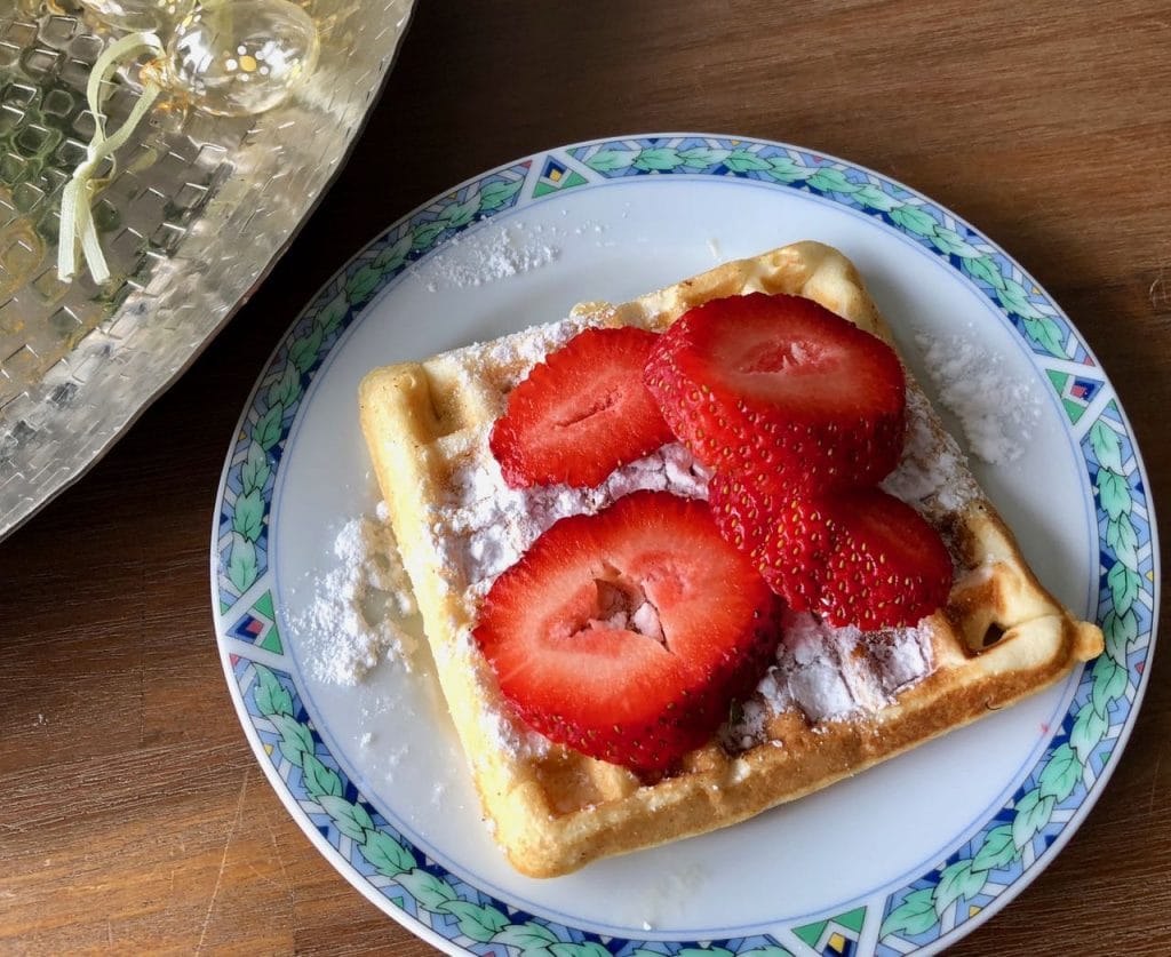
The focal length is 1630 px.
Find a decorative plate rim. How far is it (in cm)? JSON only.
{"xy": [865, 926], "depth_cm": 30.8}
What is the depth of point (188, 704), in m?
0.346
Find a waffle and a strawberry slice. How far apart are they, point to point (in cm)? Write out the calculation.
Waffle: at (817, 664), depth ≈ 31.7 cm
Strawberry slice: at (629, 631), depth ≈ 30.9 cm
Gap in the image plane ≈ 3.7 cm
Depth gap = 31.7 − 30.9 = 0.8 cm
Total distance = √(gap in the image plane² + depth gap²) = √(3.7² + 0.8²) = 3.8 cm
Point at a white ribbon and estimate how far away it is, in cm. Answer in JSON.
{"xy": [95, 157], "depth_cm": 36.1}
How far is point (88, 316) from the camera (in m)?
0.355
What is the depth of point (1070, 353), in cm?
35.3
